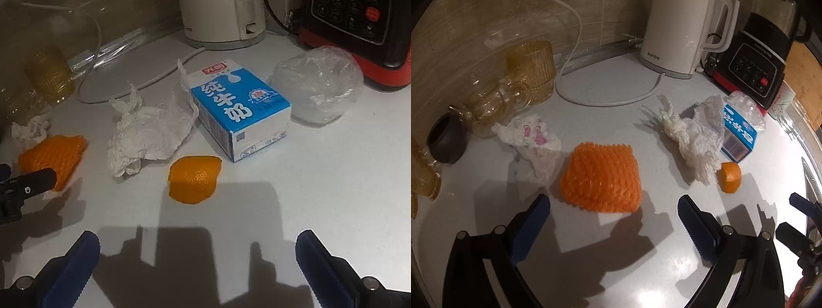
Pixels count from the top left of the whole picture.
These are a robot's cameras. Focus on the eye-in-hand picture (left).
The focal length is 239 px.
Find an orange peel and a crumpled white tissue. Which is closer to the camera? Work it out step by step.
Orange peel: at (195, 178), depth ≈ 19.3 cm
Crumpled white tissue: at (146, 130), depth ≈ 21.7 cm
Compare the depths: 19.3 < 21.7
Closer: orange peel
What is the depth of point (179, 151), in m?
0.23
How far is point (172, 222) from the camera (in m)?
0.19
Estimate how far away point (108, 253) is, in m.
0.18
